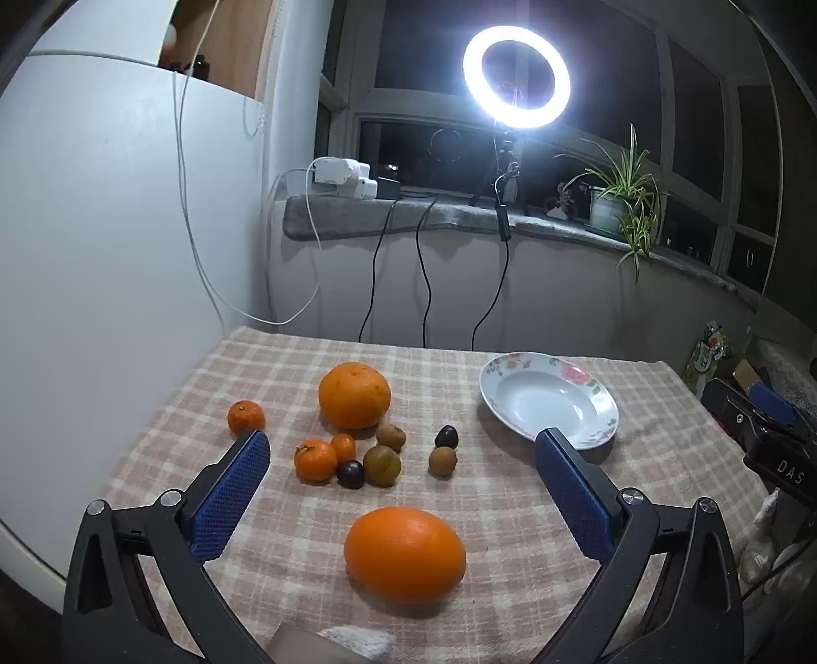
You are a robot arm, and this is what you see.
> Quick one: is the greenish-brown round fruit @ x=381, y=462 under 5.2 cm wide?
yep
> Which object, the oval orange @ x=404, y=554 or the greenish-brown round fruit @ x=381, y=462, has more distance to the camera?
the greenish-brown round fruit
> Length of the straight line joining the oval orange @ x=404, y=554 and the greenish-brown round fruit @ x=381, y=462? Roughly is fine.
11 cm
